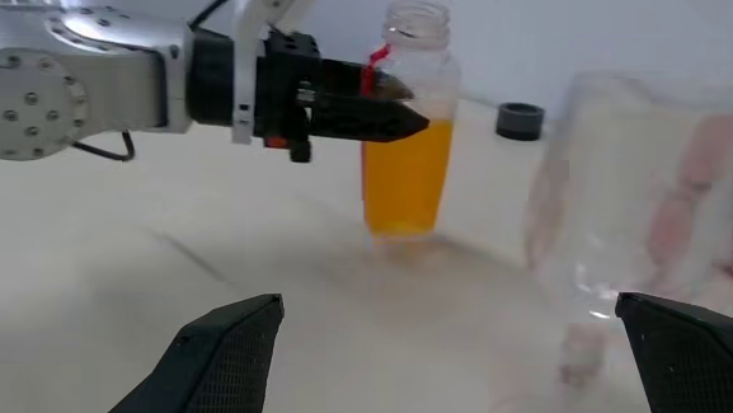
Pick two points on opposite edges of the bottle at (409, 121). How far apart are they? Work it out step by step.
True size ≈ 16.6 cm
Edge pixels: (398, 239), (422, 1)
Size in the image = √((422 - 398)² + (239 - 1)²) = 239 px
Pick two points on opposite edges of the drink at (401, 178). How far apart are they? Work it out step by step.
True size ≈ 5.9 cm
Edge pixels: (364, 177), (444, 180)
Size in the image = √((444 - 364)² + (180 - 177)²) = 80 px
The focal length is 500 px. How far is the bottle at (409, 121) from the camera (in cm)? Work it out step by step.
Distance = focal length × true size / size in the image = 500 × 16.6 / 239 = 34.7 cm
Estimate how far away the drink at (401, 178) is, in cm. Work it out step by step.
Distance = focal length × true size / size in the image = 500 × 5.9 / 80 = 36.9 cm
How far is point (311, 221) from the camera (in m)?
0.424
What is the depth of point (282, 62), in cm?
28.1
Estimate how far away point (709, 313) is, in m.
0.084
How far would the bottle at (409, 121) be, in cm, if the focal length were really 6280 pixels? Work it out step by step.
Distance = focal length × true size / size in the image = 6280 × 16.6 / 239 = 436.2 cm
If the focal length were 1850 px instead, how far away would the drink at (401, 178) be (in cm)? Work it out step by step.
Distance = focal length × true size / size in the image = 1850 × 5.9 / 80 = 136.4 cm
